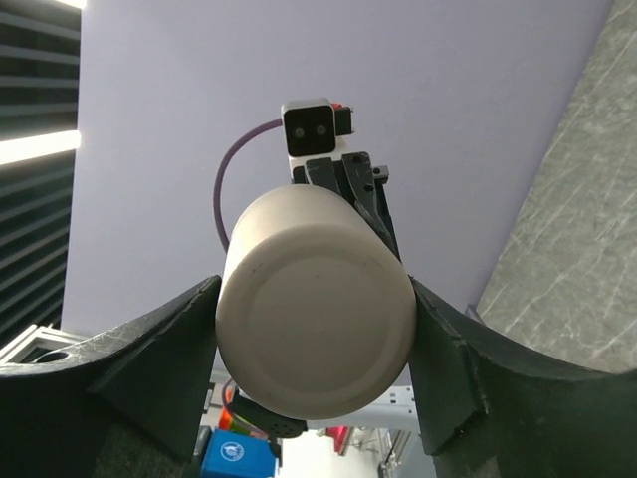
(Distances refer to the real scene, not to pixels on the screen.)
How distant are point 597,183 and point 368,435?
1319mm

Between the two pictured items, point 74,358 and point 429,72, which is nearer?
point 74,358

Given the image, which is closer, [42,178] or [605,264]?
[605,264]

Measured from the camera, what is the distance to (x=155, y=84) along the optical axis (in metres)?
0.698

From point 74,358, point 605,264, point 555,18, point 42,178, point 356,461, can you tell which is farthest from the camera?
point 42,178

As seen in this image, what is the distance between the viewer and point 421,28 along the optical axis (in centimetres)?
67.2

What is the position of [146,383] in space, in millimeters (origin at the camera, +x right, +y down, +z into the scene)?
(-38, 31, 82)

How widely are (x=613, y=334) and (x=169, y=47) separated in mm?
804

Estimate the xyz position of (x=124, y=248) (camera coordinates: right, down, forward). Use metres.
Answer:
(-0.416, 0.023, 0.802)

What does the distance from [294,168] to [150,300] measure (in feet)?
2.181

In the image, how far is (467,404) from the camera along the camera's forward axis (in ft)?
0.253

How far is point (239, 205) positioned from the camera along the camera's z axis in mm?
766

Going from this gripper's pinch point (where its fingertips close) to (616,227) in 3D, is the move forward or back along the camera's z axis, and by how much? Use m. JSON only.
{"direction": "forward", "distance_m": 0.373}

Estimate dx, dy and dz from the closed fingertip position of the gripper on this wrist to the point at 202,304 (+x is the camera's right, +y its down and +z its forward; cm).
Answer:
(-3.2, 0.2, -3.3)

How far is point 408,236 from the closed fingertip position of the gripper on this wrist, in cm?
67.5

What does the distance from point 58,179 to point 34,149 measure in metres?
0.532

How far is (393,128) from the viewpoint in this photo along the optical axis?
730 mm

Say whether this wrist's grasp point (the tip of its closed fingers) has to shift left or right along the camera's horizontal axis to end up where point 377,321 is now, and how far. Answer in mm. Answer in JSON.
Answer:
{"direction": "right", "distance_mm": 20}

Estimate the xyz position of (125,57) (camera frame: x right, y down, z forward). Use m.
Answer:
(-0.354, -0.317, 0.682)

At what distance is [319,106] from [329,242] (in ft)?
0.760

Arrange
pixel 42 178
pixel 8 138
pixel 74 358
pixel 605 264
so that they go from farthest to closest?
pixel 42 178 > pixel 8 138 > pixel 605 264 > pixel 74 358

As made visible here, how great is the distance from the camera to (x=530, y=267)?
687 millimetres

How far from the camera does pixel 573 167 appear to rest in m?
0.636

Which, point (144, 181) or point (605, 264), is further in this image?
point (144, 181)

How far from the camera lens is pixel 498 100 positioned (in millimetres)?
709

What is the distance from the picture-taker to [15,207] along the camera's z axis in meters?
2.941

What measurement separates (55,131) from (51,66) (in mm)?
534
